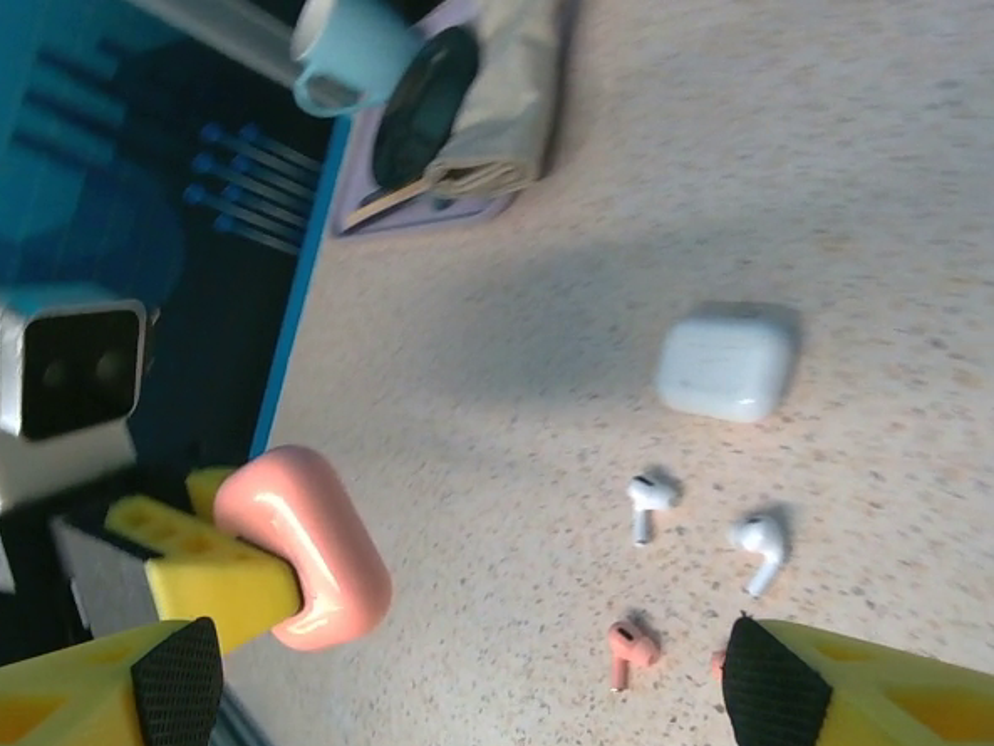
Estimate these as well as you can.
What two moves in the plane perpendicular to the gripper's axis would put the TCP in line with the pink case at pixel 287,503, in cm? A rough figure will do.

left by 5, down by 3

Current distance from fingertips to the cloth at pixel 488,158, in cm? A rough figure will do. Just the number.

36

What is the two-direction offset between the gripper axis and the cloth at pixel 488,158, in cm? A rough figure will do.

right by 1, up by 3

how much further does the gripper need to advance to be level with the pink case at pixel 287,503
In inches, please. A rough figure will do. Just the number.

3

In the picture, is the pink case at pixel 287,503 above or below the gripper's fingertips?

above

